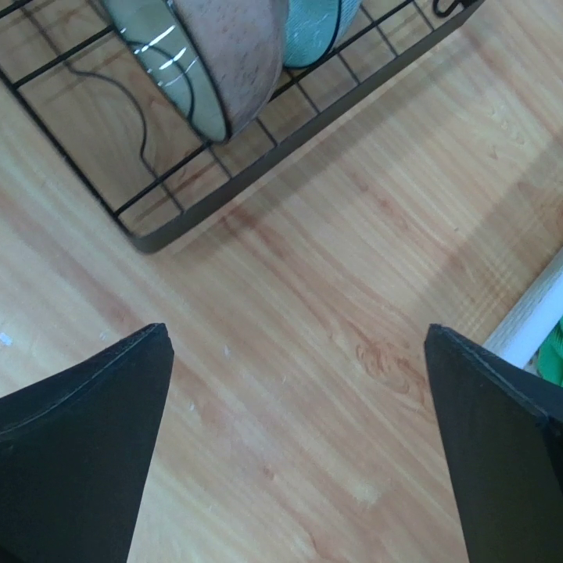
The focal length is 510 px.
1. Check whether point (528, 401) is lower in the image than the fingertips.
Yes.
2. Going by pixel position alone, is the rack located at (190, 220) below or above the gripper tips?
In the photo, the rack located at (190, 220) is above the gripper tips.
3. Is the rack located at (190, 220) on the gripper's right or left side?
From what I can see, left.
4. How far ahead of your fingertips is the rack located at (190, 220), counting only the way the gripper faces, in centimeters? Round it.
11 cm more.
